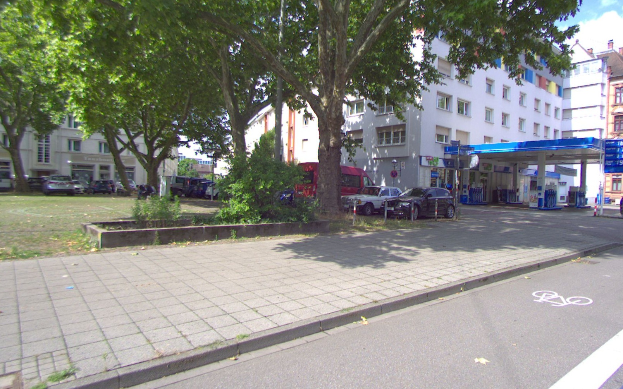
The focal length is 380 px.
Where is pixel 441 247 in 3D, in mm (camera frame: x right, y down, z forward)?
(3123, 1225, 9071)

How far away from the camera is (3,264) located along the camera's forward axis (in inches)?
239

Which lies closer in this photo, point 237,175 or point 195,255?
point 195,255

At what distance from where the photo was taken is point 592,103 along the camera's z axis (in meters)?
47.2

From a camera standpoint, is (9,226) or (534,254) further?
(9,226)

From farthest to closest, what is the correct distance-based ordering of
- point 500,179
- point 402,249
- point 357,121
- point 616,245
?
point 500,179, point 357,121, point 616,245, point 402,249

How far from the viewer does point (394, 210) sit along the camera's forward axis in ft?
53.4

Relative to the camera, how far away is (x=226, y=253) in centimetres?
741

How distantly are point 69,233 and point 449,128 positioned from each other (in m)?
31.1

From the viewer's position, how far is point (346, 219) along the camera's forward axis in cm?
1388

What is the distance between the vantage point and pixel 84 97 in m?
21.1

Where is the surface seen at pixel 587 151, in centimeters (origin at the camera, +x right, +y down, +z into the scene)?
(2086, -316, 2804)

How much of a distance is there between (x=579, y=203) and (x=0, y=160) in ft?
208

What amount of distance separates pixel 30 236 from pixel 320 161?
9.15m

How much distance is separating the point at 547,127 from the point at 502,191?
1556cm

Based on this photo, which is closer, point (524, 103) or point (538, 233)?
point (538, 233)

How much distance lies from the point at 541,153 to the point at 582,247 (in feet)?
73.0

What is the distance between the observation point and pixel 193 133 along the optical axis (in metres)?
34.2

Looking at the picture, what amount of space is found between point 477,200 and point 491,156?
4038mm

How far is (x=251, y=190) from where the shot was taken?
995 cm

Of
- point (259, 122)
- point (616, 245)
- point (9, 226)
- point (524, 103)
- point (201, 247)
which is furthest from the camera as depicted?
point (259, 122)

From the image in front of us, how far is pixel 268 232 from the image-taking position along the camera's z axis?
9763mm

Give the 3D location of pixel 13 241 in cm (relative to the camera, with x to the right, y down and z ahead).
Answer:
(-574, 87, 771)
